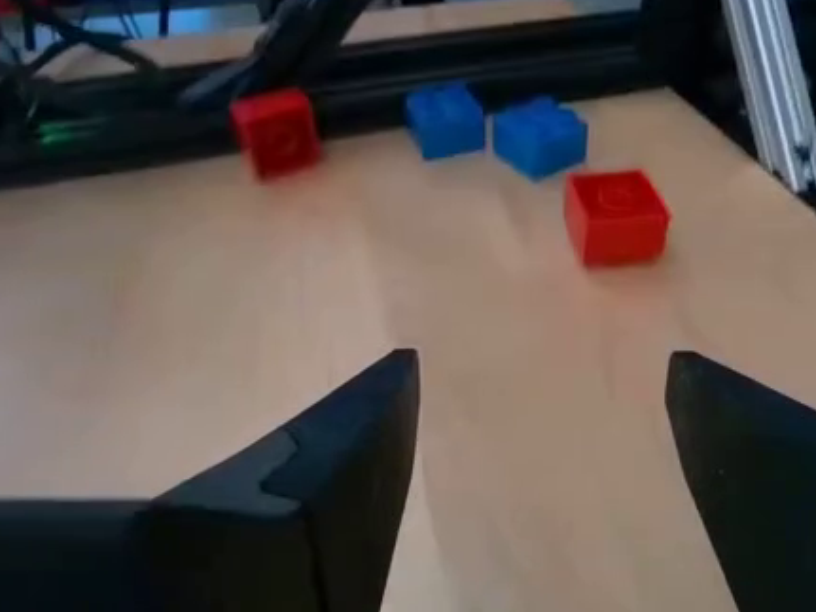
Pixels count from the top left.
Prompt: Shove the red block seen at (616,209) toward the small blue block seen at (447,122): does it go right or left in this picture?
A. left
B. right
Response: A

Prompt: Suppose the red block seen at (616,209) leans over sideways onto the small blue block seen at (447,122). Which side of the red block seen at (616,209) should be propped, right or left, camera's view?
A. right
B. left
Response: B

